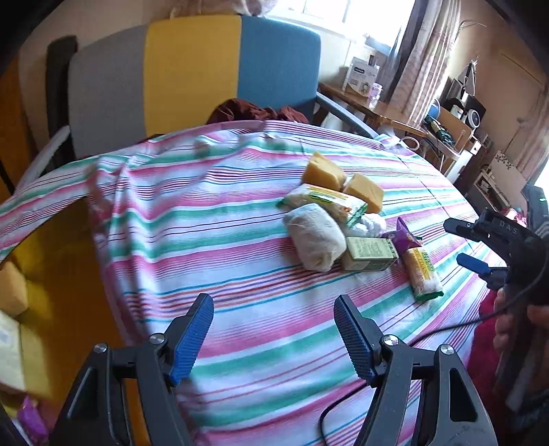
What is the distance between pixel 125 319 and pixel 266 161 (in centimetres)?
31.3

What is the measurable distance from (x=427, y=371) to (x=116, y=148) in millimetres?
1018

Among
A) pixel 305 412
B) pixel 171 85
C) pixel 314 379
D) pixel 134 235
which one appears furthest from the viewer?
pixel 171 85

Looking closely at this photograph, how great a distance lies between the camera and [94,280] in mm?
172

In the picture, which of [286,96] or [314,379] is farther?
[286,96]

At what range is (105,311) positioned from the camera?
0.157 metres

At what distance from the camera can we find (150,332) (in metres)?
0.149

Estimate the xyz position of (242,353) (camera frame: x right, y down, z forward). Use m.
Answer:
(-0.026, 0.099, 0.163)

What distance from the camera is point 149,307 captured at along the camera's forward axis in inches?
6.41

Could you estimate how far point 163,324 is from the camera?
15.9 cm

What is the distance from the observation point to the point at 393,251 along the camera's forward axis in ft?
0.764

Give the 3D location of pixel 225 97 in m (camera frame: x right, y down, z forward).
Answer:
(-0.188, -0.567, 0.688)

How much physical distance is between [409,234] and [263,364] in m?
0.244

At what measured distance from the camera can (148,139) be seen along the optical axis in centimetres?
40.9

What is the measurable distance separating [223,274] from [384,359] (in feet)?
0.566

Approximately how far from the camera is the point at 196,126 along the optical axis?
0.727m

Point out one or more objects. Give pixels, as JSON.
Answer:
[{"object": "gold tray", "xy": [54, 261]}]
